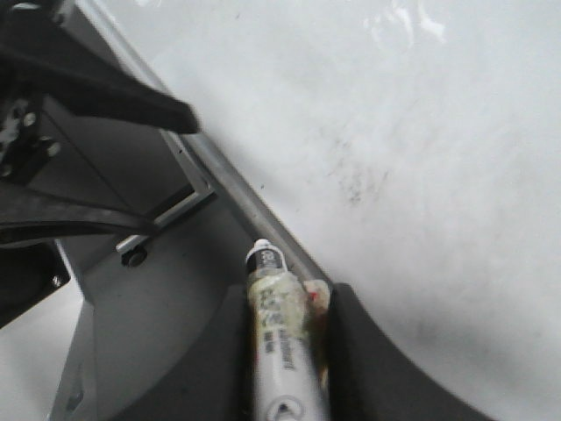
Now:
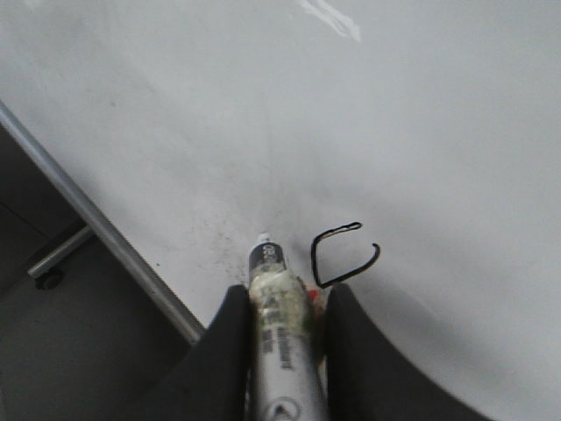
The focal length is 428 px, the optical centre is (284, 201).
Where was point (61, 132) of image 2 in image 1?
[178, 59]
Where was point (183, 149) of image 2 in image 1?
[306, 54]
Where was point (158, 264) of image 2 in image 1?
[262, 186]
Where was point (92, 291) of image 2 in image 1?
[169, 269]
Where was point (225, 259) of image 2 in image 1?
[340, 171]
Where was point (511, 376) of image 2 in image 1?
out of view
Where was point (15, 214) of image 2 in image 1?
[111, 185]
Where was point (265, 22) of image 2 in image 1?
out of view
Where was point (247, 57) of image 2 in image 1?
out of view
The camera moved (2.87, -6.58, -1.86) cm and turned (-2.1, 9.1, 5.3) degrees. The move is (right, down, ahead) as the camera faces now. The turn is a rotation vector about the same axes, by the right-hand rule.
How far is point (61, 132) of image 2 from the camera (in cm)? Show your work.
In image 1: (178, 59)
Lens distortion: small
Corrected for the turn = (178, 59) rotated by (2.1, -9.1, -5.3) degrees = (86, 47)
Disparity in y = 47 − 132 = -85 px
Pixels from centre = 47 − 201 = -154 px
Depth = (focal length × move down − pixels from centre × move ahead) ÷ disparity = (428 × (-6.58) − (-154) × (-1.86)) ÷ (-85) = (-2816.24 − 286.44) ÷ (-85) = -3102.68 ÷ (-85) = 36.5 cm
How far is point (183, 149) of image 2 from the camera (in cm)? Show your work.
In image 1: (306, 54)
Lens distortion: small
Corrected for the turn = (306, 54) rotated by (2.1, -9.1, -5.3) degrees = (223, 37)
Disparity in y = 37 − 149 = -112 px
Pixels from centre = 37 − 201 = -164 px
Depth = (focal length × move down − pixels from centre × move ahead) ÷ disparity = (428 × (-6.58) − (-164) × (-1.86)) ÷ (-112) = (-2816.24 − 305.04) ÷ (-112) = -3121.28 ÷ (-112) = 27.9 cm
